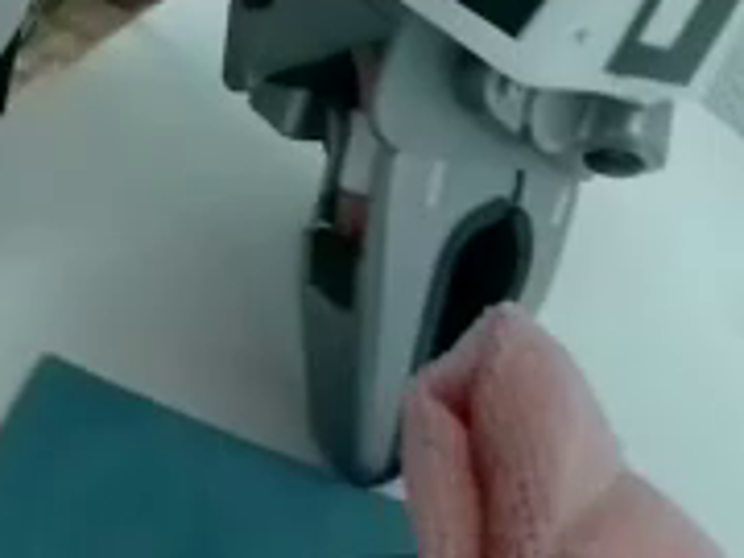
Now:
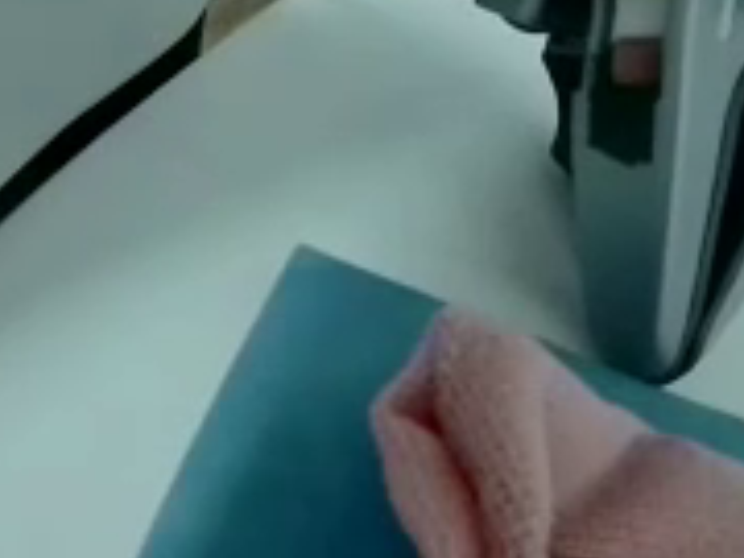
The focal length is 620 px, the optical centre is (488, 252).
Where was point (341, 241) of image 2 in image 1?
[87, 348]
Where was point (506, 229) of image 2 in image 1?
[264, 320]
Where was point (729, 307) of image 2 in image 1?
hidden
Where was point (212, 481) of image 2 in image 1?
out of view
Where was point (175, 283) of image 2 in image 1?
out of view
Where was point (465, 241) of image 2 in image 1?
[219, 334]
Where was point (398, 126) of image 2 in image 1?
[178, 206]
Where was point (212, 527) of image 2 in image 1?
out of view
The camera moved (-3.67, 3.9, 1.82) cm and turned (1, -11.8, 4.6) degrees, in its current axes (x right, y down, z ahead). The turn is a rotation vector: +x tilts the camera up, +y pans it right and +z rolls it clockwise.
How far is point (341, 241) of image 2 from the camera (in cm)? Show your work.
Match in image 1: (87, 348)
Lens distortion: too large to triangulate
Depth ≈ 16.8 cm
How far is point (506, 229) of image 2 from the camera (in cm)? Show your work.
Match in image 1: (264, 320)
Lens distortion: too large to triangulate
Depth ≈ 19.8 cm
